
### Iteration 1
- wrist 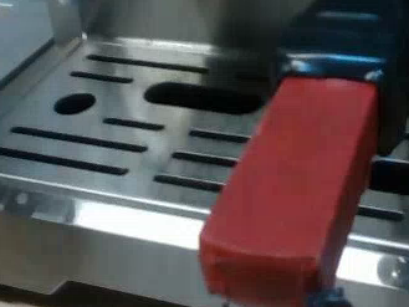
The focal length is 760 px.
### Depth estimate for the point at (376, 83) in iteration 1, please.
~15.0 centimetres


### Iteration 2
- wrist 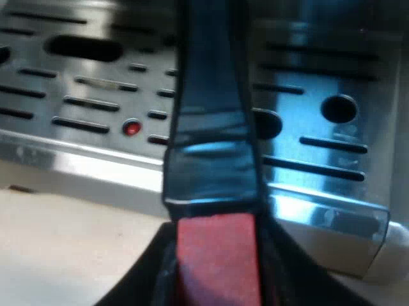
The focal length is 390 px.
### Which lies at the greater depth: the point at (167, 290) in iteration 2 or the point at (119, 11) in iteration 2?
the point at (119, 11) in iteration 2

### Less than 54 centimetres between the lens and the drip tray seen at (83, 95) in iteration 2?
yes

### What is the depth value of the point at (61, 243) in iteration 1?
~28.8 centimetres

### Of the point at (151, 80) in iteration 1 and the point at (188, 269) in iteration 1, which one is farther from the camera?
the point at (151, 80) in iteration 1

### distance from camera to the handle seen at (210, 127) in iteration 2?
~10.5 centimetres

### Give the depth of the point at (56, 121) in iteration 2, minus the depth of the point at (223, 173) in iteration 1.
-5.9 centimetres

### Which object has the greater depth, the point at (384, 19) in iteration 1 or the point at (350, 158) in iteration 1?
the point at (384, 19) in iteration 1

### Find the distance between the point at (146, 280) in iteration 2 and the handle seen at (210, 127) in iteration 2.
~4.4 centimetres

